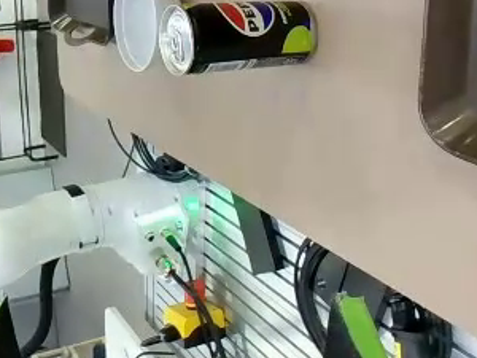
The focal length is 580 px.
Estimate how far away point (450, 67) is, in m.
0.320
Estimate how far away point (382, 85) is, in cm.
38.7
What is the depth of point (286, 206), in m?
0.507
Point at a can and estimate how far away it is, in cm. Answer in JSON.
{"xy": [207, 37], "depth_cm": 39.6}
